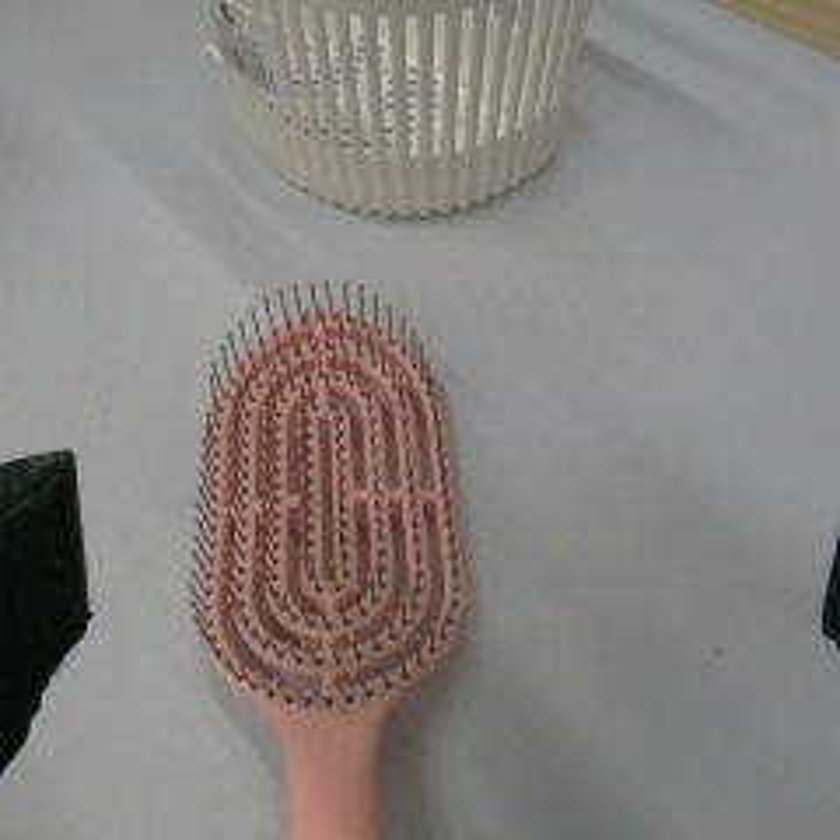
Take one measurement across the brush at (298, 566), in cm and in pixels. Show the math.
Actual span ≈ 7.5 cm
Endpoints: (190, 582), (457, 545)
Apparent span = √((457 − 190)² + (582 − 545)²) = 270 px
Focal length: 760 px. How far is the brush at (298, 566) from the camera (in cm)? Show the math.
Depth = focal length × actual span ÷ apparent span = 760 × 7.5 ÷ 270 = 21.1 cm
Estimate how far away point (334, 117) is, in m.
0.253
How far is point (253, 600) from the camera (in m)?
0.200
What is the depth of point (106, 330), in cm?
27.1
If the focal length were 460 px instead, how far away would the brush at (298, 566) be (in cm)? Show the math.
Depth = focal length × actual span ÷ apparent span = 460 × 7.5 ÷ 270 = 12.8 cm
